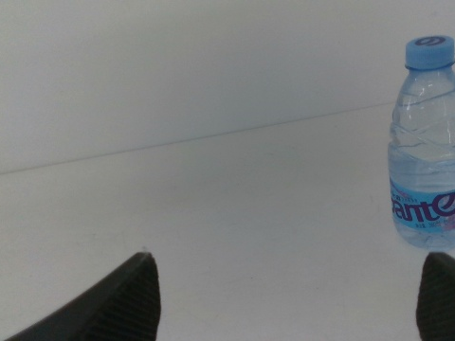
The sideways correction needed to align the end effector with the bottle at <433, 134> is 4 inches to the right.
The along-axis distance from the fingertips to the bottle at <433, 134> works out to 7 inches.
